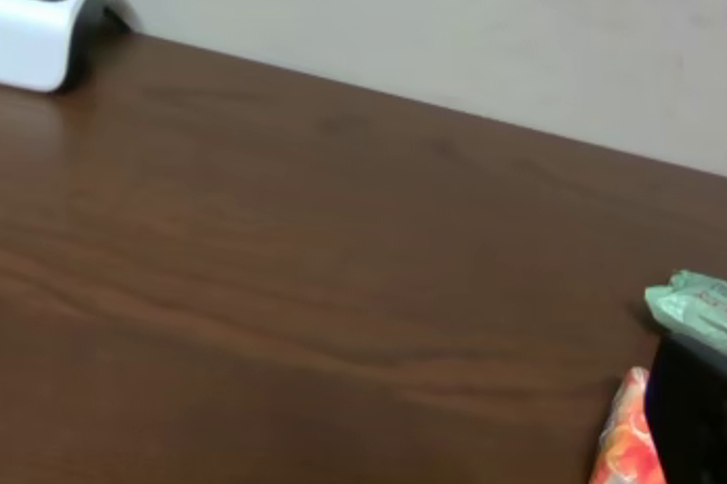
Straight-line distance, gripper fingertips to the green packet at 705,309 (centimetres)? 37.5
